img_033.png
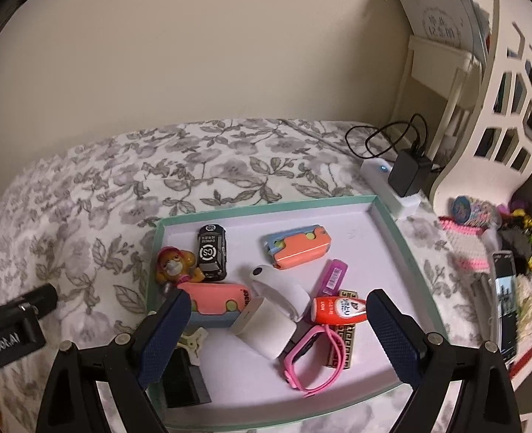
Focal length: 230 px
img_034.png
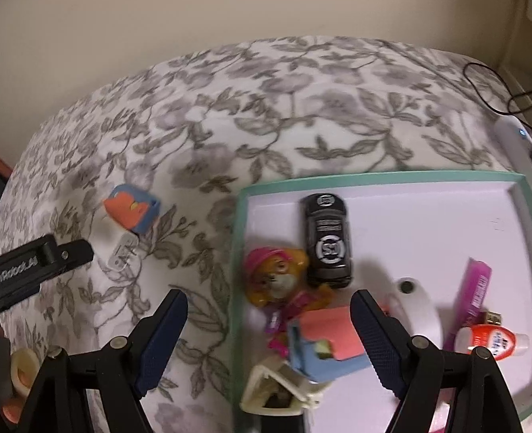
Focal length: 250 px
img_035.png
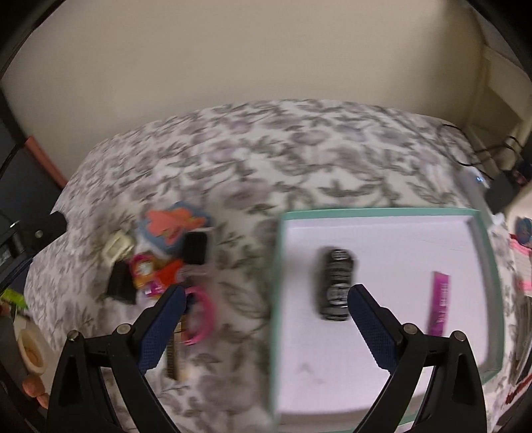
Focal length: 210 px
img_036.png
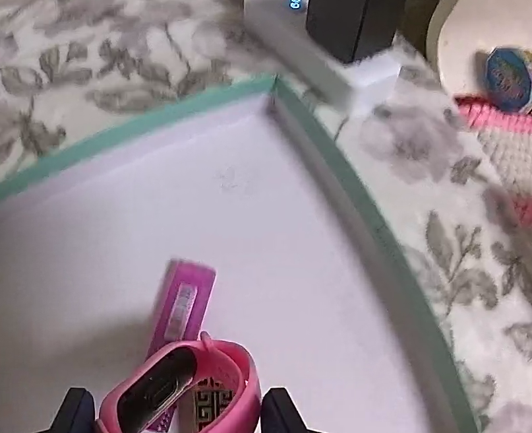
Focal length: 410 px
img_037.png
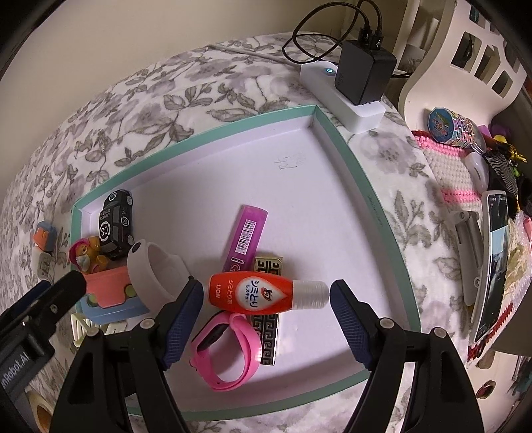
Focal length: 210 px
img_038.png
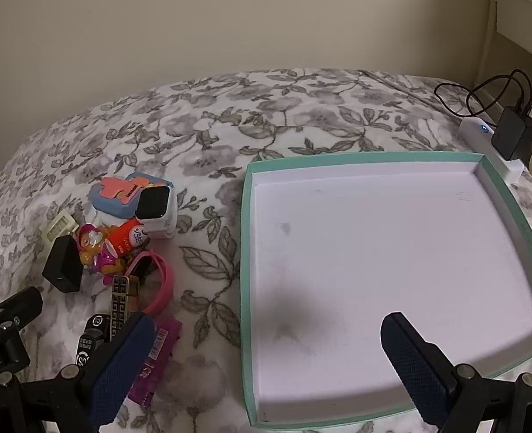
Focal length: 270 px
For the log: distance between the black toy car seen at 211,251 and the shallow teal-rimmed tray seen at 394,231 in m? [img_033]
Around 0.223 metres.
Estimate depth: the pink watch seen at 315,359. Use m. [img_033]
Around 0.181 metres.
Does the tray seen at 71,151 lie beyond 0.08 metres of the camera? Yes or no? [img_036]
Yes.
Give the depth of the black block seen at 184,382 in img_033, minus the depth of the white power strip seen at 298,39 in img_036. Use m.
-0.113 metres.
